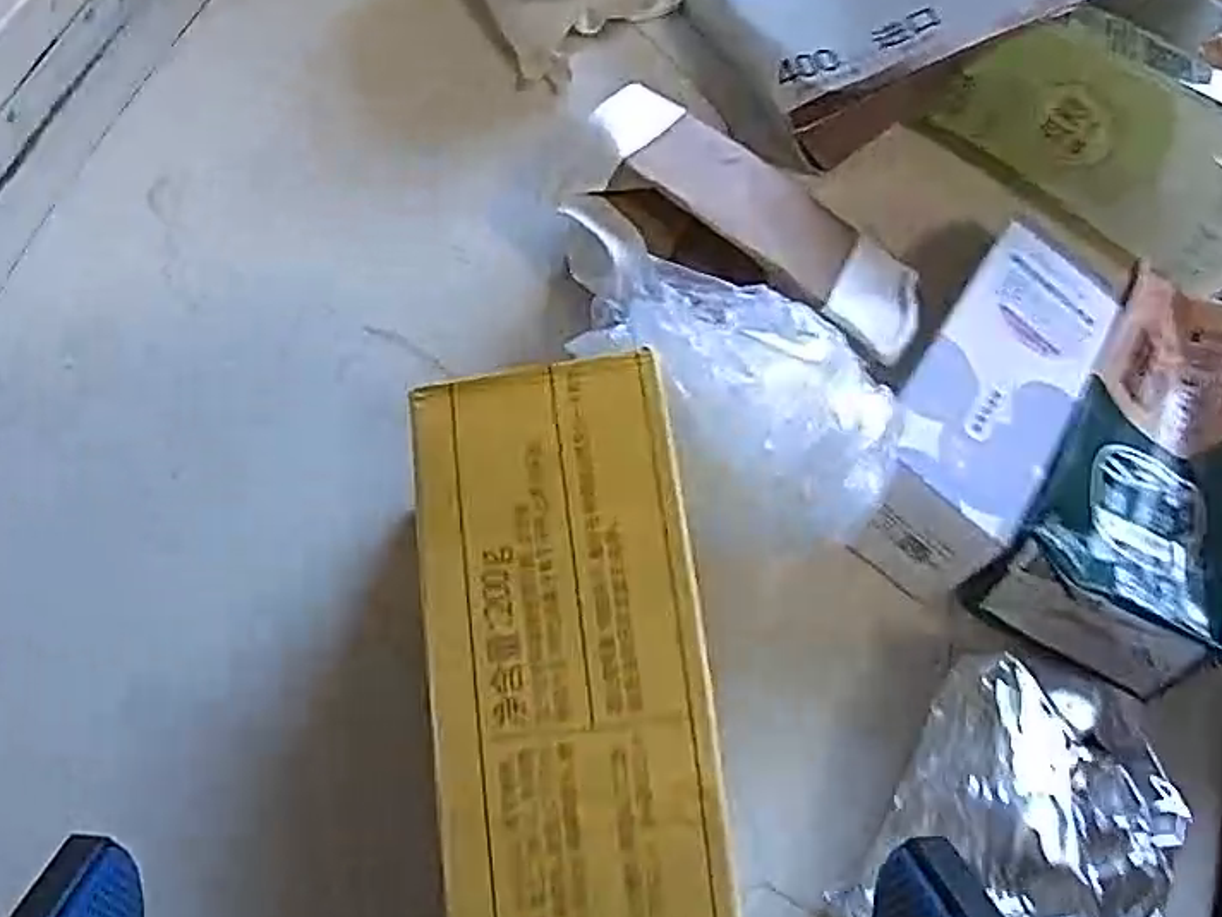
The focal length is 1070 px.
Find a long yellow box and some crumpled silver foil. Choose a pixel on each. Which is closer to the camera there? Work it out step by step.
Long yellow box: at (580, 732), depth: about 14.6 cm
Crumpled silver foil: at (1018, 818), depth: about 18.0 cm
Depths: 14.6 < 18.0
Closer: long yellow box
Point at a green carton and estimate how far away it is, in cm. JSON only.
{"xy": [1138, 526], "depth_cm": 19.5}
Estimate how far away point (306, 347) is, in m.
0.228
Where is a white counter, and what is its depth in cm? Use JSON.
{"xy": [91, 612], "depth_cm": 20.2}
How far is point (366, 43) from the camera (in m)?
0.265
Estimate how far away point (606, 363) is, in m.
0.163
